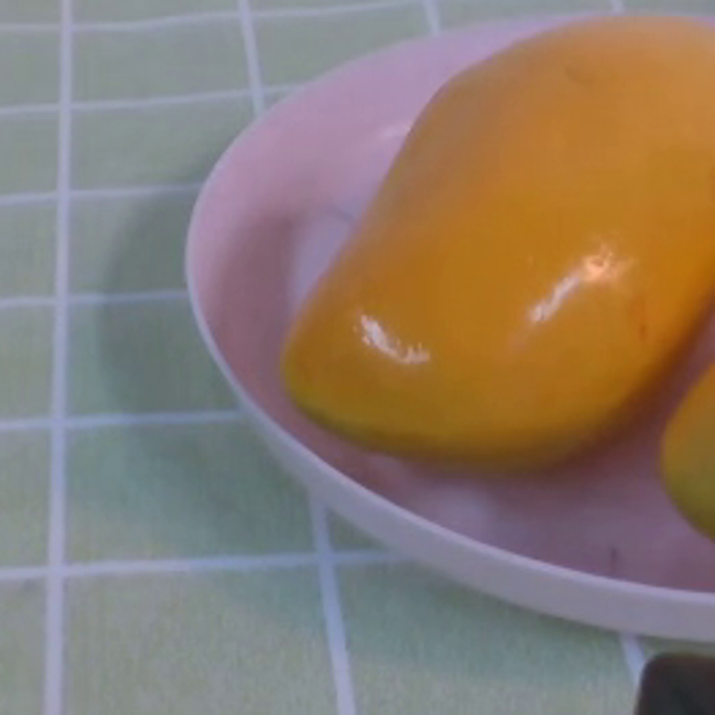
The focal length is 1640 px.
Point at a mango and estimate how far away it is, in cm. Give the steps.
Pixel: (539, 246)
Edge pixels: (400, 150), (694, 337)
Apparent size = sqrt((694 - 400)**2 + (337 - 150)**2) = 348 px
Actual size ~ 6.4 cm
Depth = focal length * actual size / apparent size = 1640 * 6.4 / 348 = 30.2 cm
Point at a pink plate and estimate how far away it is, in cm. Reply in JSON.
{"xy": [227, 300], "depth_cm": 33.6}
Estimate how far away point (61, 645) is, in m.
0.284
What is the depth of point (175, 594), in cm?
29.2
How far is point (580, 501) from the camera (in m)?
0.298
